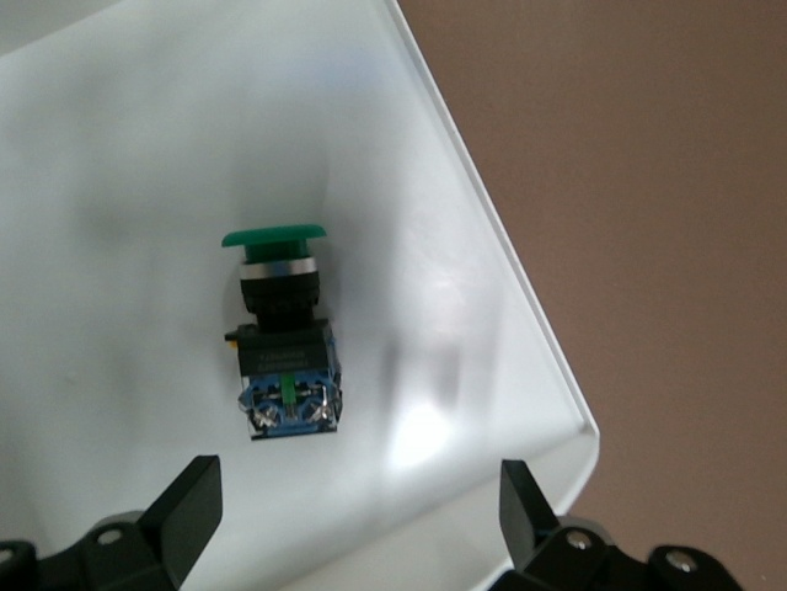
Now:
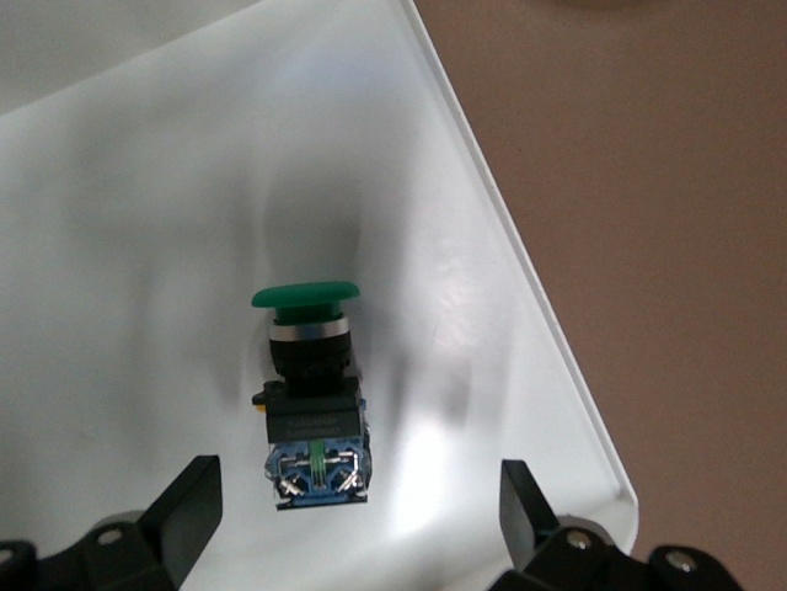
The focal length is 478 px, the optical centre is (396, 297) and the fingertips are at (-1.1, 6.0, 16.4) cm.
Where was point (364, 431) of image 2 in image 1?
[335, 368]
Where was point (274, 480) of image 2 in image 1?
[248, 413]
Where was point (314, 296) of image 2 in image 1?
[281, 234]
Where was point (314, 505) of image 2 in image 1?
[286, 435]
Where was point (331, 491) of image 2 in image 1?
[302, 422]
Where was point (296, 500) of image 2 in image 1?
[270, 431]
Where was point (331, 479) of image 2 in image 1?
[302, 411]
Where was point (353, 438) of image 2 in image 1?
[322, 371]
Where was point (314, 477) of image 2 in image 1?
[285, 408]
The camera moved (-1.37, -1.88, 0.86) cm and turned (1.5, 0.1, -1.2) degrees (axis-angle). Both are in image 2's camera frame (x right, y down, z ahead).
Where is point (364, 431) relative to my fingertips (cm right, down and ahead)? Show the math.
In image 1: (335, 368)
Lens distortion: small
Without the rotation = (335, 368) rotated by (-1.5, -0.1, 1.2) degrees = (332, 380)
Shift in y = 380 - 431 = -51 px
Pixels from centre = 380 - 297 = 83 px
Depth = (focal length * move down - pixels from centre * move ahead) / shift = (478 * (-1.88) - 83 * 0.86) / (-51) = (-898.64 - 71.38) / (-51) = -970.02 / (-51) = 19.0 cm
Right of the camera = (x - centre x) * depth / focal length = (364 - 396) * 19.0 / 478 = -1.3 cm
Down from the camera = (y - centre y) * depth / focal length = (431 - 297) * 19.0 / 478 = 5.3 cm
Offset = (right, down, depth) - fingertips = (-1.3, 5.3, 19.0) - (-1.1, 6.0, 16.4) = (-0.2, -0.7, 2.6) cm
Would closing now pinch that exact spot? no
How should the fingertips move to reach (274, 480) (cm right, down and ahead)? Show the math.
In image 1: (248, 413)
Lens distortion: small
Without the rotation = (248, 413) rotated by (-1.5, -0.1, 1.2) degrees = (244, 423)
Shift in y = 423 - 480 = -57 px
Pixels from centre = 423 - 297 = 126 px
Depth = (focal length * move down - pixels from centre * move ahead) / shift = (478 * (-1.88) - 126 * 0.86) / (-57) = (-898.64 - 108.36) / (-57) = -1007 / (-57) = 17.7 cm
Right of the camera = (x - centre x) * depth / focal length = (274 - 396) * 17.7 / 478 = -4.5 cm
Down from the camera = (y - centre y) * depth / focal length = (480 - 297) * 17.7 / 478 = 6.8 cm
Offset = (right, down, depth) - fingertips = (-4.5, 6.8, 17.7) - (-1.1, 6.0, 16.4) = (-3.4, 0.8, 1.3) cm
Would closing now pinch that exact spot? maybe
